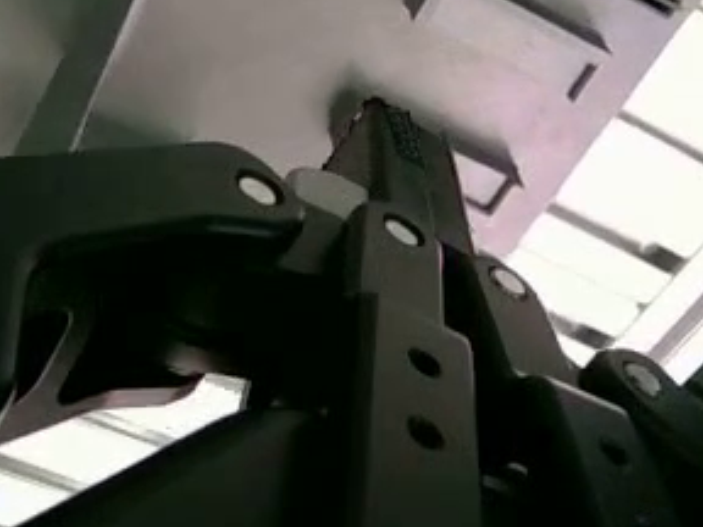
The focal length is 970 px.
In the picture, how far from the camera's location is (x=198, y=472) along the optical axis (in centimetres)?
8.1

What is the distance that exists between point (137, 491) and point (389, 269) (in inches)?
1.82

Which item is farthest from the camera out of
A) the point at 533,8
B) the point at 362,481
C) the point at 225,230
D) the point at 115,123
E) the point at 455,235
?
the point at 115,123

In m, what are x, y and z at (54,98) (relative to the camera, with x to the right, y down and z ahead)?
(-0.062, -0.034, 0.198)

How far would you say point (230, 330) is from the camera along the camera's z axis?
11.4cm

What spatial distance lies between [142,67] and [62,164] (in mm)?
181

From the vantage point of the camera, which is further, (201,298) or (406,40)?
(406,40)

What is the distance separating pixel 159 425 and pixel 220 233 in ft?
0.919

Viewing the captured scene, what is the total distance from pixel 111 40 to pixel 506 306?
13.9 centimetres

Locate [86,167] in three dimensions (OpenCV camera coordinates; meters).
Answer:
(-0.029, -0.011, 0.105)

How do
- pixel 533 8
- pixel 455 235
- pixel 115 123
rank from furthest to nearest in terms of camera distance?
pixel 115 123
pixel 533 8
pixel 455 235

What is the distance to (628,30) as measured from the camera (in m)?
0.279

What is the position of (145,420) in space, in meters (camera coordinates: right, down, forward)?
(-0.079, 0.060, 0.372)

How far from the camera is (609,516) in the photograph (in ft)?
0.286

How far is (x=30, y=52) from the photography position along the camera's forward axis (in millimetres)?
272

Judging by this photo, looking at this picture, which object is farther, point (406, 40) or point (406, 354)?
point (406, 40)

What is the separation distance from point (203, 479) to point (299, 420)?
0.014 meters

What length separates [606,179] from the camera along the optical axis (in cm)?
31.7

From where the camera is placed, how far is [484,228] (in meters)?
0.315

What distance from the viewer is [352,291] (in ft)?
0.351

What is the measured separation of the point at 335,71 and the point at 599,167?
94 millimetres

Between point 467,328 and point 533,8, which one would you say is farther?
point 533,8

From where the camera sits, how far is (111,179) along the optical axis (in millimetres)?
105
